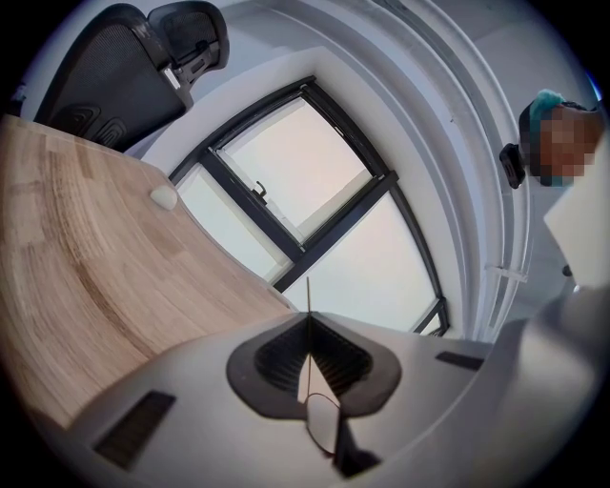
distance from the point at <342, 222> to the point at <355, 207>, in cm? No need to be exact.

Close to 13 cm.

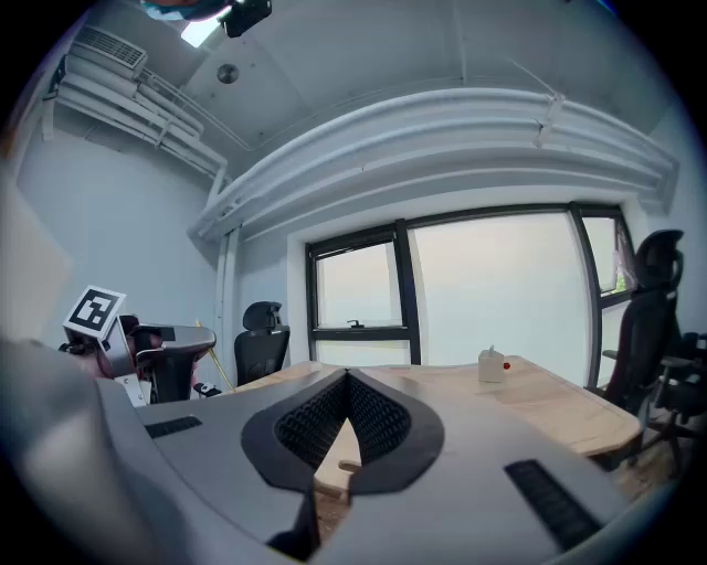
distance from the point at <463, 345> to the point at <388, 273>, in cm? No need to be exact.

Close to 79 cm.

